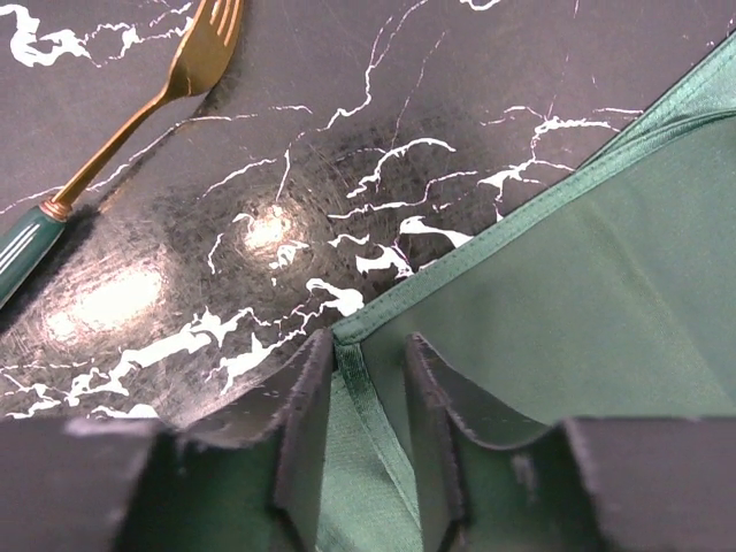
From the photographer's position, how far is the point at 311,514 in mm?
95

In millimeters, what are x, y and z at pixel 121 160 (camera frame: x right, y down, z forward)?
(-83, -40, 148)

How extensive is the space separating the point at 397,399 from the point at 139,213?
10.7 cm

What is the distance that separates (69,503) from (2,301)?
0.143 m

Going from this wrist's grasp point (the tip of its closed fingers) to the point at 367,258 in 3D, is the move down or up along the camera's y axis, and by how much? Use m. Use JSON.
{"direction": "up", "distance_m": 0.027}

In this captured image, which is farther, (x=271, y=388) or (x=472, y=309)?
(x=472, y=309)

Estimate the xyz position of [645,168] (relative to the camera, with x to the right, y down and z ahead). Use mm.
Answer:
(98, -40, 160)

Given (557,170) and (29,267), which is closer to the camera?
(29,267)

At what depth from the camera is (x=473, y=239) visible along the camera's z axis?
0.512ft

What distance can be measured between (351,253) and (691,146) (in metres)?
0.129

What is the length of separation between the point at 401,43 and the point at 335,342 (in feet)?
0.345

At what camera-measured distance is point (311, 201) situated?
152 millimetres

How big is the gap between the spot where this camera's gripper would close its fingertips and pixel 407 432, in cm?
3.6

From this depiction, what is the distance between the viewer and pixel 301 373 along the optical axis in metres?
0.103

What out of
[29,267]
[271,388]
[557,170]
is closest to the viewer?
[271,388]

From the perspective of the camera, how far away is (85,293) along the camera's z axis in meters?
0.147

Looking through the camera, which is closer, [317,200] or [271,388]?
[271,388]

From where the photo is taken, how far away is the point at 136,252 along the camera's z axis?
14.8 cm

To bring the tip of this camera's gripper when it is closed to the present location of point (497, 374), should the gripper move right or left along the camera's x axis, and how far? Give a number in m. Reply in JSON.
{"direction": "right", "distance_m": 0.045}

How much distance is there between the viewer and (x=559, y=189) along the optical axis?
15.8 cm

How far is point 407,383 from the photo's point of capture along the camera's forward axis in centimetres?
14.0

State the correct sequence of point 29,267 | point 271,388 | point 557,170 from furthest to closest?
point 557,170, point 29,267, point 271,388

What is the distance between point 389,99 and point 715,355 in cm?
15.1

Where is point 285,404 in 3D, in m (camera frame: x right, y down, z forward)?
(-0.016, 0.023, 0.085)

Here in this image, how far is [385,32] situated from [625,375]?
0.484ft

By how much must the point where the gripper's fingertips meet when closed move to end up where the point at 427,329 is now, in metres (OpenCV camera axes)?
(0.021, -0.003, 0.007)

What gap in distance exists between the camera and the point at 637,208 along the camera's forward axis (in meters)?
0.160
